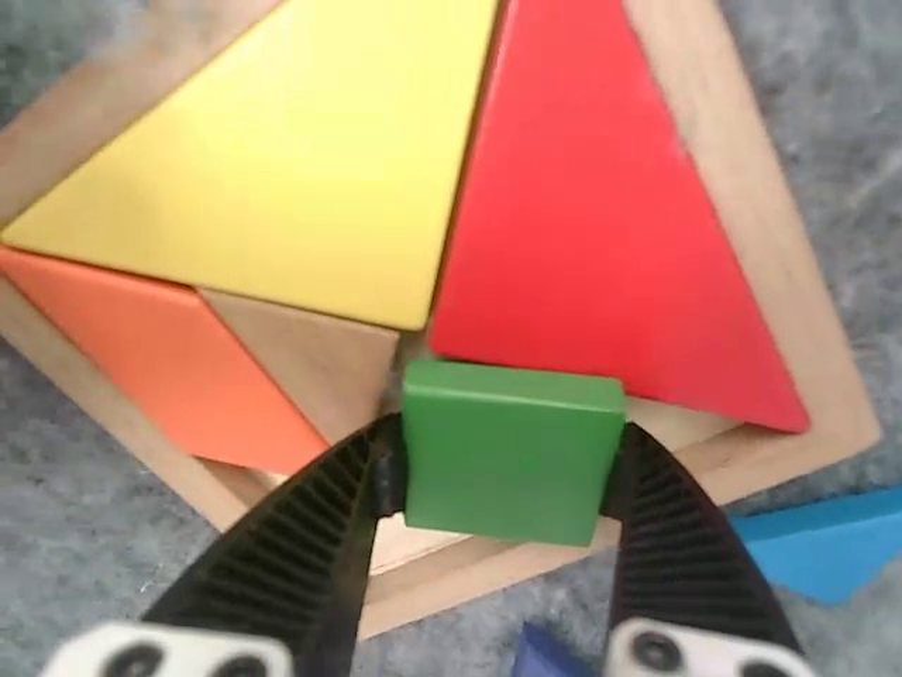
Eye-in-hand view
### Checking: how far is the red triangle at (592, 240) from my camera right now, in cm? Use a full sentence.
Measured from the camera, the red triangle at (592, 240) is 9.9 cm away.

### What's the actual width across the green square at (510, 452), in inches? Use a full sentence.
The green square at (510, 452) has a width of 1.4 in.

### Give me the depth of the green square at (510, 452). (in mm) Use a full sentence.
The depth of the green square at (510, 452) is 109 mm.

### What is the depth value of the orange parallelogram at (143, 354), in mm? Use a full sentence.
The orange parallelogram at (143, 354) lies at roughly 117 mm from the camera.

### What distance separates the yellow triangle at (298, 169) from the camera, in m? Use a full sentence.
From where the picture was taken, the yellow triangle at (298, 169) is about 0.098 m away.

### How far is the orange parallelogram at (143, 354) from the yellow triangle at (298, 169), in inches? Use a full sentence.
The Euclidean distance from the orange parallelogram at (143, 354) to the yellow triangle at (298, 169) measures 1.9 in.

